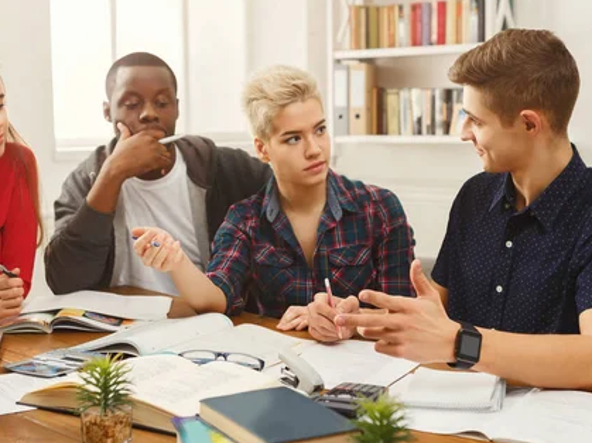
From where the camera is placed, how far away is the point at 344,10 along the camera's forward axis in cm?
429

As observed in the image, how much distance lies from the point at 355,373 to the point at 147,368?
338 millimetres

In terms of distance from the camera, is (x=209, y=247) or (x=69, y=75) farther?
(x=69, y=75)

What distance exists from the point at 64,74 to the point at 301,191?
1858mm

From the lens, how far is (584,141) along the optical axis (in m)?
3.77

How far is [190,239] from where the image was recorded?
2.48 meters

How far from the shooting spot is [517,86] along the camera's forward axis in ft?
5.62

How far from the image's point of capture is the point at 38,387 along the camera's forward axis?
1399 millimetres

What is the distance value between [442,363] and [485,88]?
546 mm

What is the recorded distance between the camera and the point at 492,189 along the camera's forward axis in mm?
1912

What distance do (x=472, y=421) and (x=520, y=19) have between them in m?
2.96

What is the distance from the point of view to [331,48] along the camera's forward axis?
414 centimetres

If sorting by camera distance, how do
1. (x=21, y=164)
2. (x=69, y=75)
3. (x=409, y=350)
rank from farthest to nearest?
(x=69, y=75), (x=21, y=164), (x=409, y=350)

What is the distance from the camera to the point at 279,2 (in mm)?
4349

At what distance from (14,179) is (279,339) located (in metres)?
0.78

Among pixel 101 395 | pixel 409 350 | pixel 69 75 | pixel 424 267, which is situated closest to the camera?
pixel 101 395

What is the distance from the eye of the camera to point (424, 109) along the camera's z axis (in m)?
3.94

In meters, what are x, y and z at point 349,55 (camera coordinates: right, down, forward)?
(0.24, -0.74, 4.08)

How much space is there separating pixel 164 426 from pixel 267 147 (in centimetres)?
107

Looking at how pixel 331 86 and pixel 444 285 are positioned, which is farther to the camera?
pixel 331 86

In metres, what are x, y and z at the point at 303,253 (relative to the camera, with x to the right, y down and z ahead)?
(0.02, 0.07, 2.11)

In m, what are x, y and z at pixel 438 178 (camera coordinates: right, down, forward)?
(0.64, -0.19, 4.14)

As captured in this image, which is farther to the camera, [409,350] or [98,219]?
[98,219]
